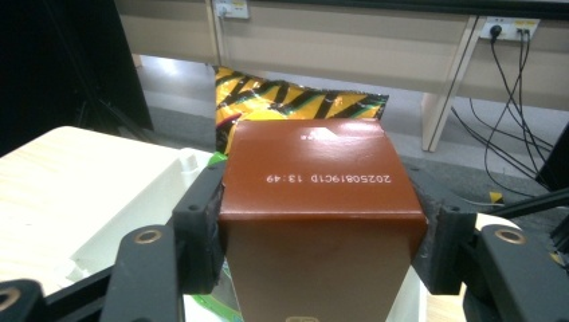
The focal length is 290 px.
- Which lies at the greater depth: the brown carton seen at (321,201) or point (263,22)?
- point (263,22)
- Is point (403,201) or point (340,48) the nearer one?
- point (403,201)
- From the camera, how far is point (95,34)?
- about 46.9 inches
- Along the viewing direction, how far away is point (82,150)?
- about 20.2 inches
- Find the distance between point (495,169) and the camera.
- about 55.6 inches
